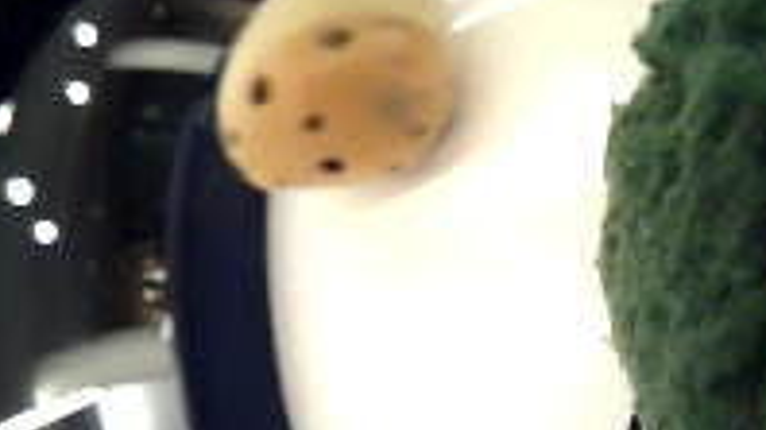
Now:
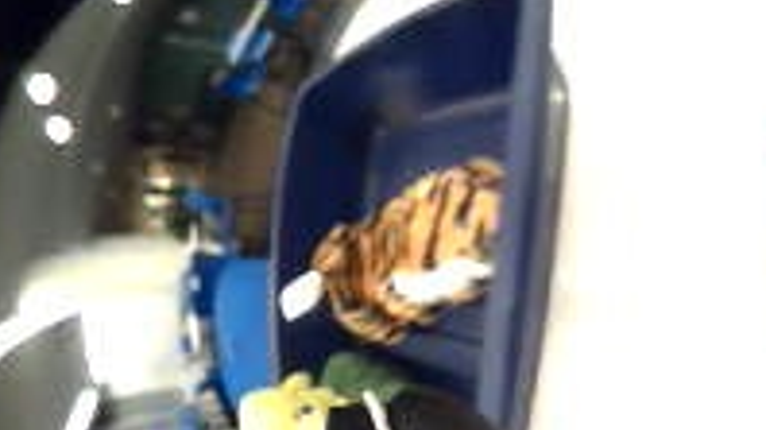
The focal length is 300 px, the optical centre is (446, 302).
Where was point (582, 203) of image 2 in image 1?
[275, 196]
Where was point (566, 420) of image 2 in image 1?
[298, 365]
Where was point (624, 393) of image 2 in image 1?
[310, 327]
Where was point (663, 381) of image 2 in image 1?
[323, 307]
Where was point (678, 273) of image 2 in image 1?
[312, 214]
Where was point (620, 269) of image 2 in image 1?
[290, 231]
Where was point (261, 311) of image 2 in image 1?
hidden
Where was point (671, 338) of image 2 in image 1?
[317, 268]
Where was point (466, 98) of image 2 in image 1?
hidden
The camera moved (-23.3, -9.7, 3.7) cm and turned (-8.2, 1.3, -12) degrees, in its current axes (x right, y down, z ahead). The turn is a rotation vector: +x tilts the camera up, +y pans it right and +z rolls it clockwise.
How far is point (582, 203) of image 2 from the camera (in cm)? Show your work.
Same point in image 1: (275, 196)
Lens distortion: too large to triangulate
Estimated depth ≈ 19.1 cm
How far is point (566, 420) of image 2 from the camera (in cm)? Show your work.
Same point in image 1: (298, 365)
Lens distortion: too large to triangulate
Estimated depth ≈ 20.9 cm
